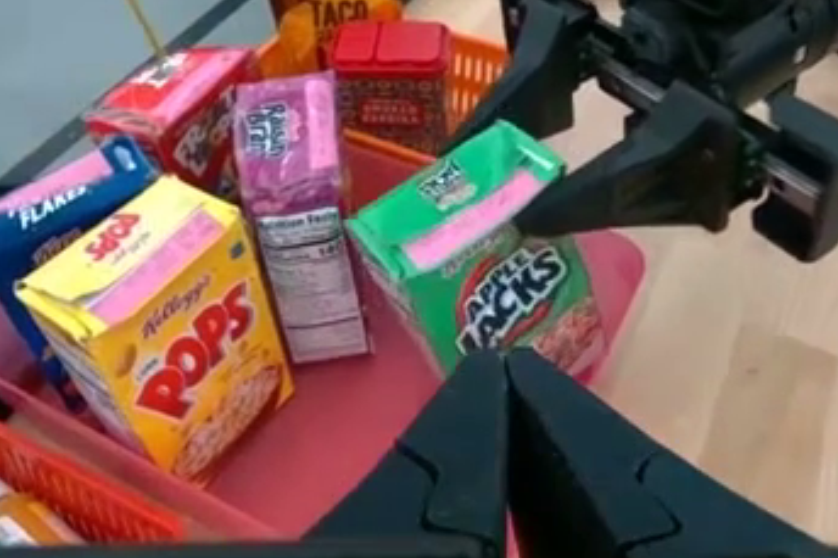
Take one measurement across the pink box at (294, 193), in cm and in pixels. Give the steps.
Physical span: about 13.2 cm
Edge pixels: (279, 79), (316, 362)
Apparent span = sqrt((316 - 279)^2 + (362 - 79)^2) = 285 px
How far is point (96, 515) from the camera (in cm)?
29.9
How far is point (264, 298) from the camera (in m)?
0.33
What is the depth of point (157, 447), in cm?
30.4
